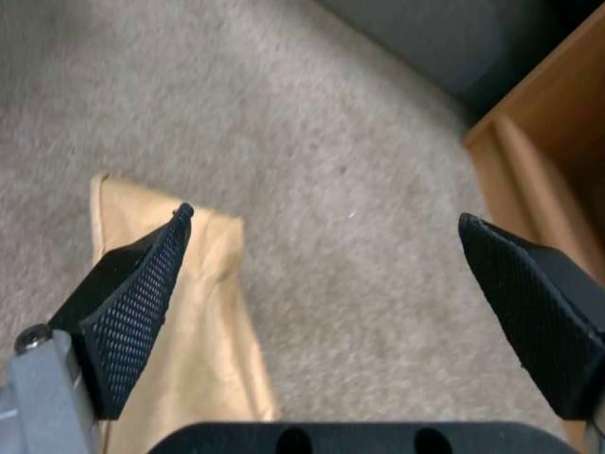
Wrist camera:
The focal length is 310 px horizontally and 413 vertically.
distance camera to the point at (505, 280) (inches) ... 4
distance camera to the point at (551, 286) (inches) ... 3
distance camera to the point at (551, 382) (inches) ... 3
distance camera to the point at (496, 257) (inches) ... 4
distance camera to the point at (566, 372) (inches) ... 3
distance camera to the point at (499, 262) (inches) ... 4
